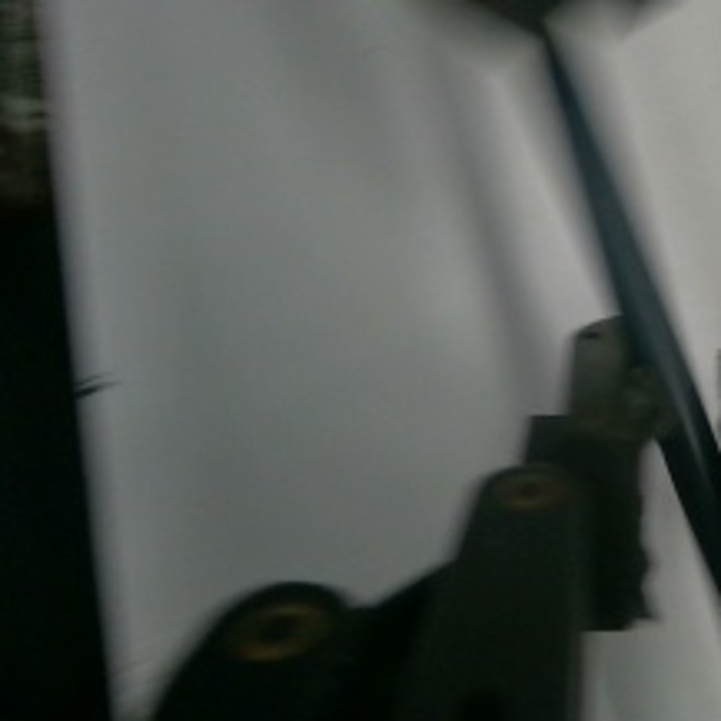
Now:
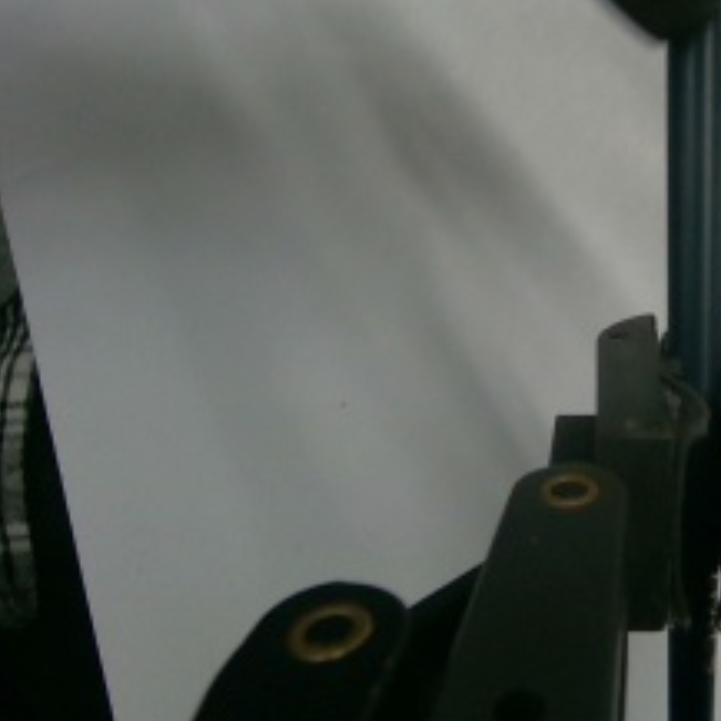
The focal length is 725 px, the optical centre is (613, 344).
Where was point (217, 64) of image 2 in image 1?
out of view
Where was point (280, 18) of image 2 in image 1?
out of view
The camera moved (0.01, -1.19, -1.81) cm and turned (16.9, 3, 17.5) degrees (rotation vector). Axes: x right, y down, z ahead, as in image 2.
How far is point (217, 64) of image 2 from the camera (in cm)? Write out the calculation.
Same point in image 1: out of view, so can't triangulate
Depth ≈ 21.3 cm
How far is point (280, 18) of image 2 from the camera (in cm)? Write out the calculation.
Same point in image 1: out of view, so can't triangulate
Depth ≈ 22.3 cm
